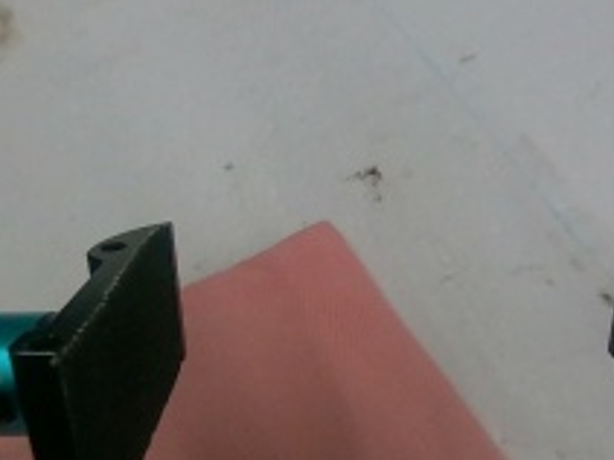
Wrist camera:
Prompt: Tell me the distance from the viewpoint to the spot at pixel (x=280, y=115). (in mm)
Response: 208 mm

Prompt: Would you say the spot at pixel (x=135, y=135) sits under 300 mm away from the camera? (Y/N)
Response: Y

Prompt: The spot at pixel (x=382, y=397) or the spot at pixel (x=117, y=455): which one is nearer the camera?
Response: The spot at pixel (x=117, y=455)

